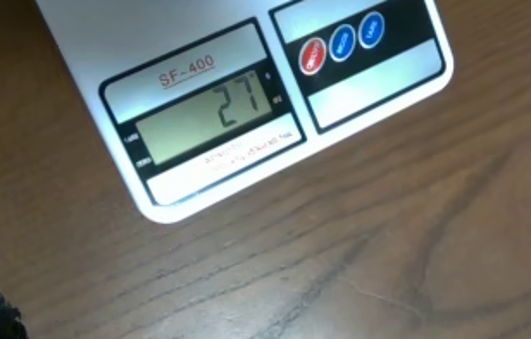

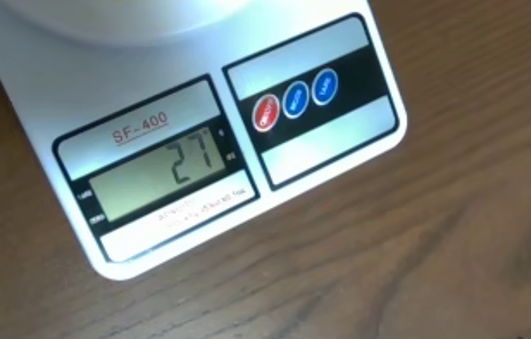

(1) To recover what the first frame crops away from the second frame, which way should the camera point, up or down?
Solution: Up
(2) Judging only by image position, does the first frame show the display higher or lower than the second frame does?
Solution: Higher
